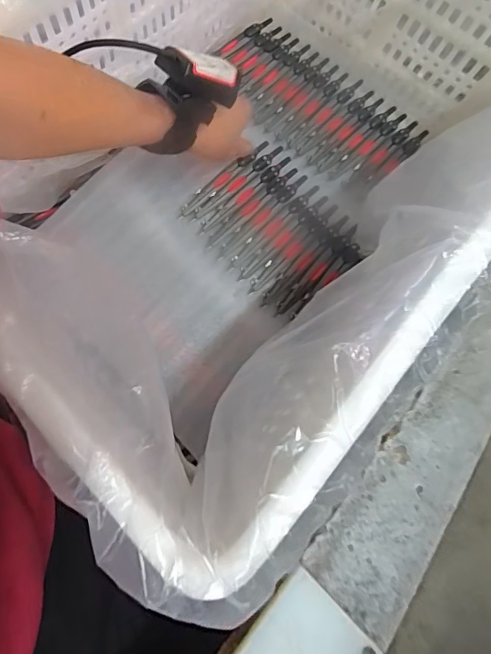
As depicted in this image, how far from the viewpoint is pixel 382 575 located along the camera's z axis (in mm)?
332

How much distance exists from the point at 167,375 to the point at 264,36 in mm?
413

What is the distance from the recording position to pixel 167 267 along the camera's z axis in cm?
47.0

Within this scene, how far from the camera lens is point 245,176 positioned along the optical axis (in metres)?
0.497

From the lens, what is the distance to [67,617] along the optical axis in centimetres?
39.4

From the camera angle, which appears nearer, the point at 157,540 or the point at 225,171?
the point at 157,540

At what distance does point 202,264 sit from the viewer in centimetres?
47.9

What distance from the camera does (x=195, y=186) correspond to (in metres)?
0.490

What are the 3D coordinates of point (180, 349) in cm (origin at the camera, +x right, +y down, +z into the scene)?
(-6.5, 0.9, 45.6)

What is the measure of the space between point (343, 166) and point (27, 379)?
1.375 feet

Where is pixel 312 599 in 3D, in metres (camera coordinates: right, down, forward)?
(0.031, 0.139, 0.320)

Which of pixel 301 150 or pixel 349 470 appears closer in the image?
pixel 349 470

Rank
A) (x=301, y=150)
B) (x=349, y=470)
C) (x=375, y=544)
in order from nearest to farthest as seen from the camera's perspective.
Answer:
(x=349, y=470) → (x=375, y=544) → (x=301, y=150)

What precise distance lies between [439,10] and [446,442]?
0.374 metres

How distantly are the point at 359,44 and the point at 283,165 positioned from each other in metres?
0.167

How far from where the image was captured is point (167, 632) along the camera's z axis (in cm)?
37.5

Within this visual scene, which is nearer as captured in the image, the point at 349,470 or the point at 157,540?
the point at 157,540

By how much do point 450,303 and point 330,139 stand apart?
0.329 meters

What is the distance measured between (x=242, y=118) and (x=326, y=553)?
0.332 metres

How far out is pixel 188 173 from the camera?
49.3 centimetres

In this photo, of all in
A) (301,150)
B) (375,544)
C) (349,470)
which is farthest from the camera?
(301,150)

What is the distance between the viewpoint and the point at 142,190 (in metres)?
0.479

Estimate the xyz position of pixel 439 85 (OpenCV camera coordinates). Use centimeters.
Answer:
(20.1, -26.3, 48.5)
